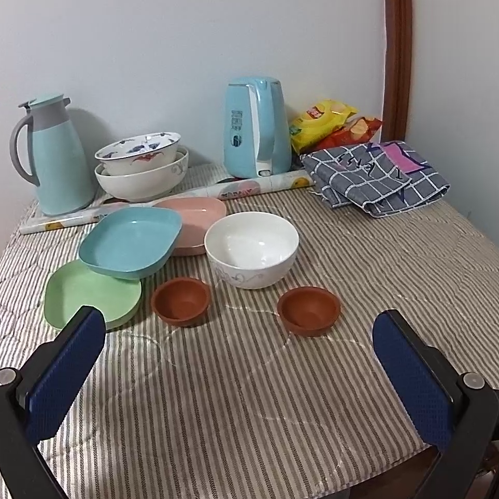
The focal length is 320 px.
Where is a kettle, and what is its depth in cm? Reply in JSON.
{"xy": [256, 131], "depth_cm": 59.0}
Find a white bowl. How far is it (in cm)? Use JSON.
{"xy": [251, 248], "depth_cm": 45.0}
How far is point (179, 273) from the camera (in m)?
0.44
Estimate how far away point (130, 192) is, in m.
0.56
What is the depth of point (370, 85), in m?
0.76
